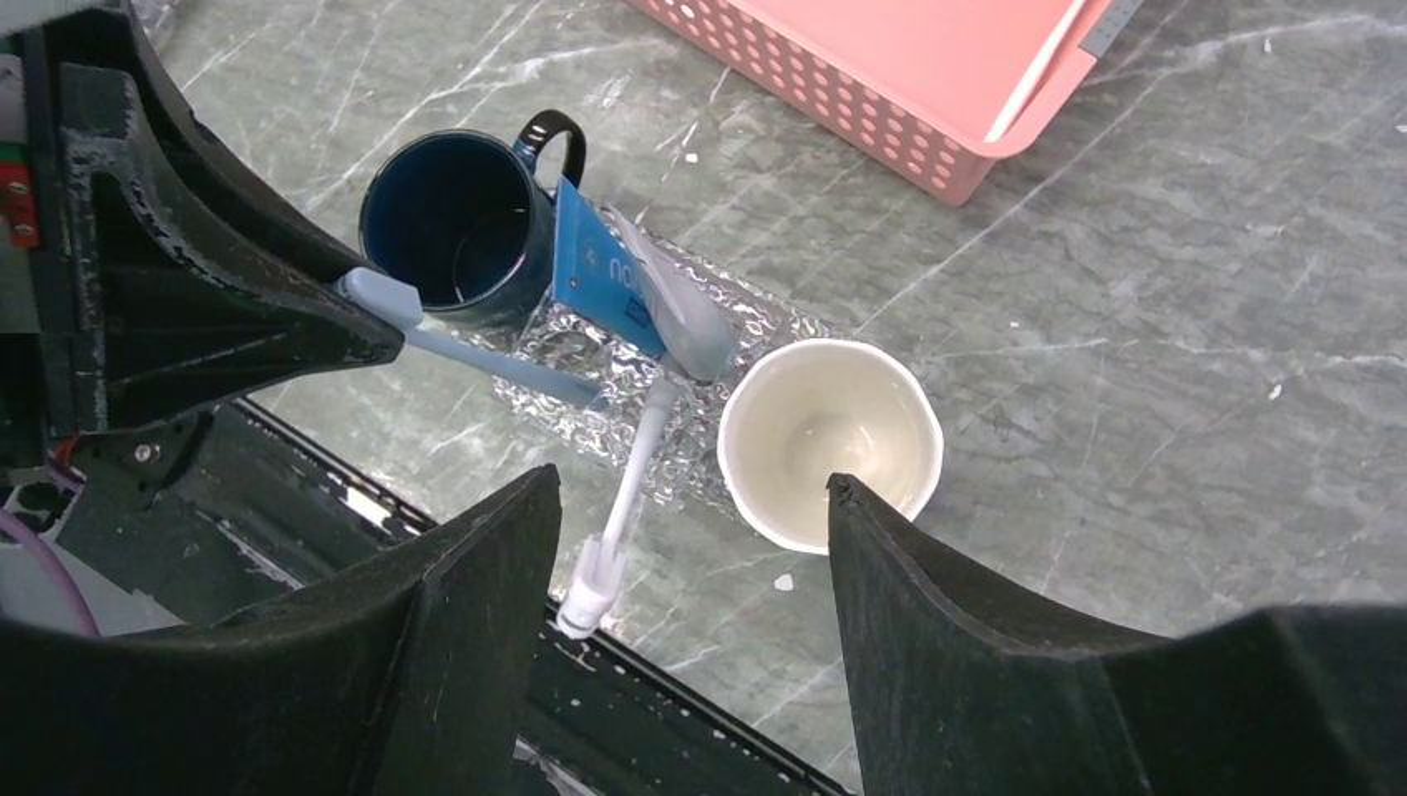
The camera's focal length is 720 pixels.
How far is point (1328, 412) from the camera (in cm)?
35.2
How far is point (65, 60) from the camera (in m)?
0.132
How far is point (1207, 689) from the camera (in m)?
0.037
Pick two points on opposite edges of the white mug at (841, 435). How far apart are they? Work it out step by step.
True size ≈ 8.1 cm
Endpoints: (726, 482), (928, 400)
Apparent size = √((928 - 726)² + (482 - 400)²) = 218 px
